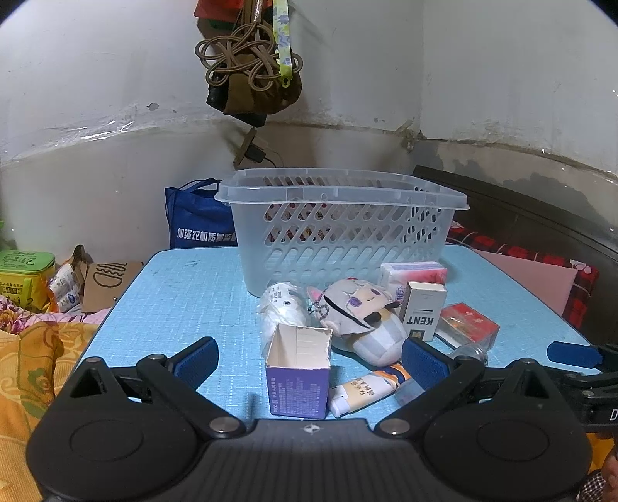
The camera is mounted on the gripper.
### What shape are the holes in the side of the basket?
They're slanted, elongated slots.

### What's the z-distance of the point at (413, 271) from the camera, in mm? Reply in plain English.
About 282 mm.

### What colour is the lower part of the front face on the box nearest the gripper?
It's purple.

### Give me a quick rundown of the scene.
A table by a worn, pale wall holds a big plastic basket with a cluster of small items in front of it, including boxes, a tube and a plush toy. Black gripper parts fill the bottom of the view. Bags and fabric sit around the table, and more things hang on the wall behind.

